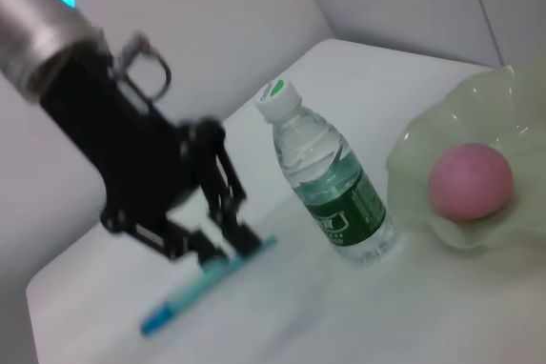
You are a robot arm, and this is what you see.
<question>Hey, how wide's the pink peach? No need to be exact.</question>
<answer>64 mm</answer>
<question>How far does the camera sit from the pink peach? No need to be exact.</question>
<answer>445 mm</answer>
